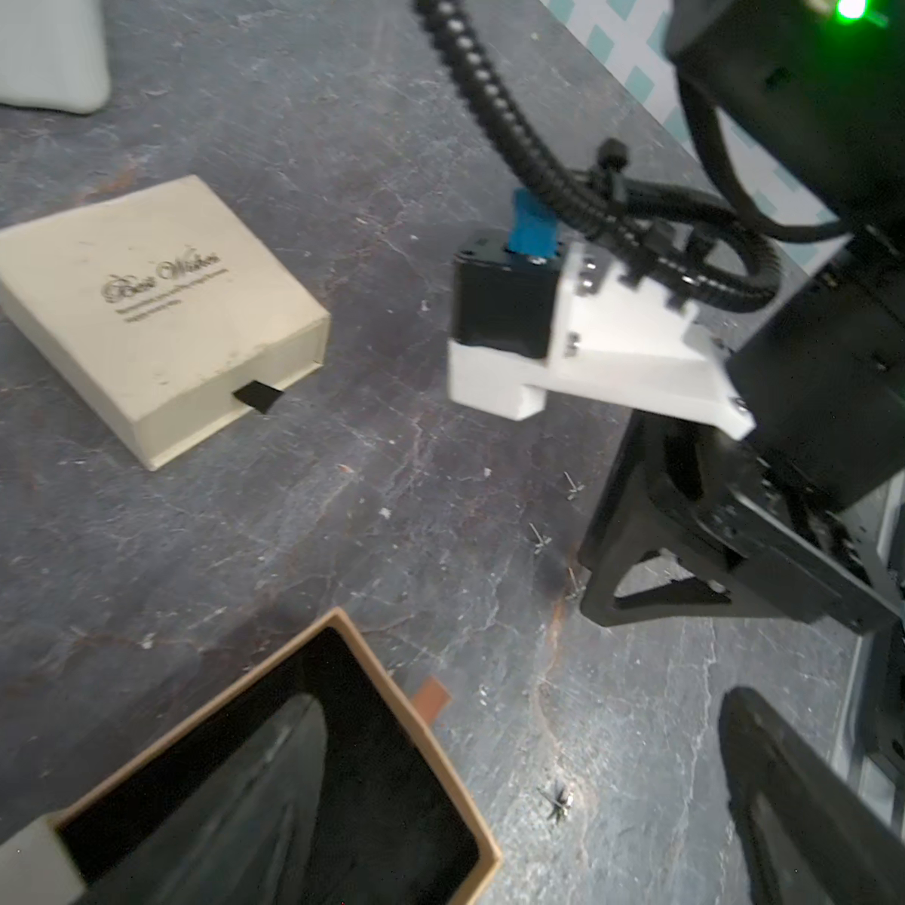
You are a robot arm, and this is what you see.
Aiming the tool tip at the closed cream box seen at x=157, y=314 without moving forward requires 13 centimeters to the left and 4 centimeters up.
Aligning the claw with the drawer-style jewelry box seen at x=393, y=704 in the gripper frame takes 4 centimeters to the left and 6 centimeters down.
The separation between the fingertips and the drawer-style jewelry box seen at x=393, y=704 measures 8 centimeters.
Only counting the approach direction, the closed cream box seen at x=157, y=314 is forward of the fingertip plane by 11 centimeters.
